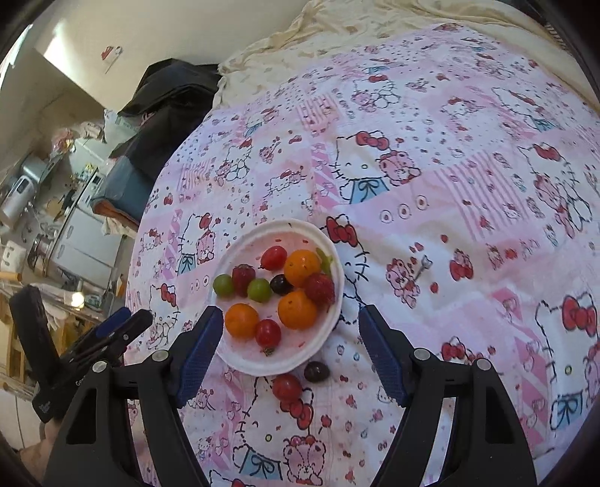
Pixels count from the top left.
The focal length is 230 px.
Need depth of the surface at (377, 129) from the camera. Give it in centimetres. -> 30cm.
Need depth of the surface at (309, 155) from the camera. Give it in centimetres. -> 36cm.
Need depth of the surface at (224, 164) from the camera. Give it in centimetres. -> 49cm.
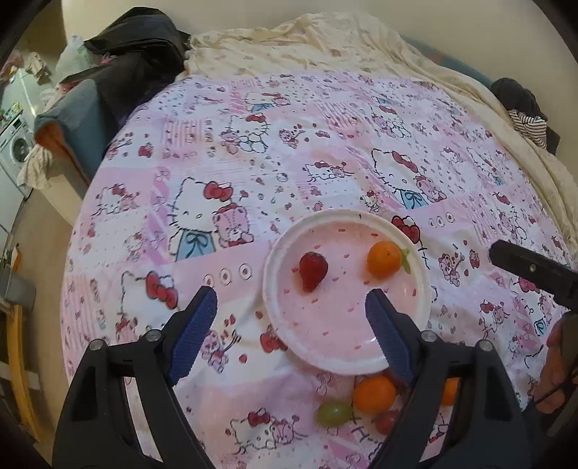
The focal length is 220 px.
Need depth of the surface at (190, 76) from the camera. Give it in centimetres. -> 53cm.
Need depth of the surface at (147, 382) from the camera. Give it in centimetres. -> 5cm.
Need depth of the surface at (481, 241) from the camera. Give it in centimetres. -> 27cm.
